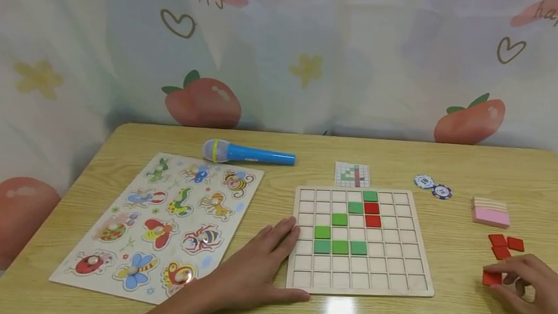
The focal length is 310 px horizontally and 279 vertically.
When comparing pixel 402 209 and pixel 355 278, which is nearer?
pixel 355 278

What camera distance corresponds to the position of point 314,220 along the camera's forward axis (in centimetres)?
52.7

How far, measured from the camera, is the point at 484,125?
2.182ft

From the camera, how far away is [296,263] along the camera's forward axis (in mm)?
468

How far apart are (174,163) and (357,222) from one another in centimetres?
37.7

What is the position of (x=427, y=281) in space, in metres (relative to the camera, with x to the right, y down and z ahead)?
(0.225, 0.212, 0.430)

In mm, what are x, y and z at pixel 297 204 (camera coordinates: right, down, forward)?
(33, 96, 557)

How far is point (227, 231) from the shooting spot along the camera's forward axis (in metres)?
0.521

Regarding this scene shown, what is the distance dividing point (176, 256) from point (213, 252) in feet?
0.178

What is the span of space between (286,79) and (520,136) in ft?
1.796

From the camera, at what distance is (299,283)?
44.4 cm

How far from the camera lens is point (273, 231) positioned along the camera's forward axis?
497 mm

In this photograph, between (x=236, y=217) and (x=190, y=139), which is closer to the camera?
(x=236, y=217)

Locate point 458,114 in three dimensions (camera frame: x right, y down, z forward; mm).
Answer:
(391, -105, 644)

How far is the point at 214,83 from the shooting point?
691 millimetres

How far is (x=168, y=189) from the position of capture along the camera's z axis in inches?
23.54

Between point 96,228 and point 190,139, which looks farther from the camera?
point 190,139

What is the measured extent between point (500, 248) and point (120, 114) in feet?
2.651

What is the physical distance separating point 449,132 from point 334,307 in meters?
0.516

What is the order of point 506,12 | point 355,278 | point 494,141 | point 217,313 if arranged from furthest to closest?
point 494,141 → point 506,12 → point 355,278 → point 217,313

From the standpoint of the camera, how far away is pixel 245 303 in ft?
1.319

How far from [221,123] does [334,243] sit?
42.6 cm

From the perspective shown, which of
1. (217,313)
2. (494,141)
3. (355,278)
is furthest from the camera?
(494,141)
